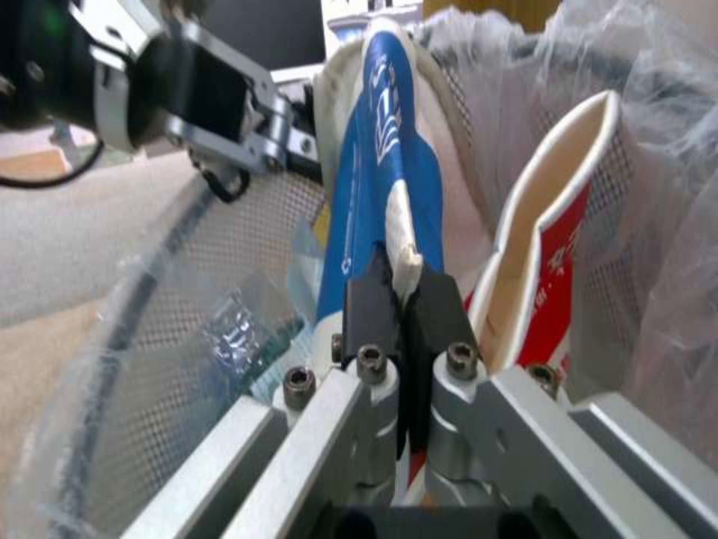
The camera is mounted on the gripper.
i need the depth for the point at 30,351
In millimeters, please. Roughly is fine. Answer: 884 mm
